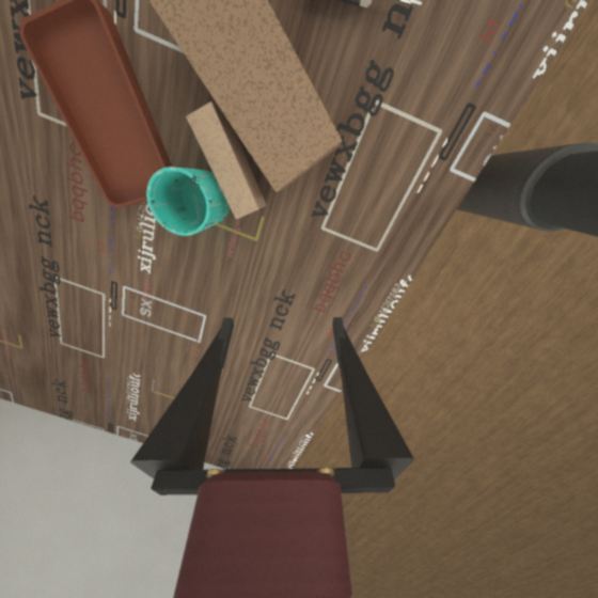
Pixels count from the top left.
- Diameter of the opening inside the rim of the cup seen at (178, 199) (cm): 6.3
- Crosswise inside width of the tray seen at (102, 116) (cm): 9.0
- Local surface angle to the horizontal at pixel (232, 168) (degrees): 1
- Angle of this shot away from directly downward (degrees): 27
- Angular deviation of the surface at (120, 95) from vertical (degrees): 90
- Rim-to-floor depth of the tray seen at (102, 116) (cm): 1.3
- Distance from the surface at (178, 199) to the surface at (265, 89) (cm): 16.6
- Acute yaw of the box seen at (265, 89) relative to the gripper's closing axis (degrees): 55
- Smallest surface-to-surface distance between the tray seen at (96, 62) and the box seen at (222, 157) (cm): 5.9
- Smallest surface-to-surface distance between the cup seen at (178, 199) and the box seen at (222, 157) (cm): 0.7
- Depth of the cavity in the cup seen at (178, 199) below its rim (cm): 6.5
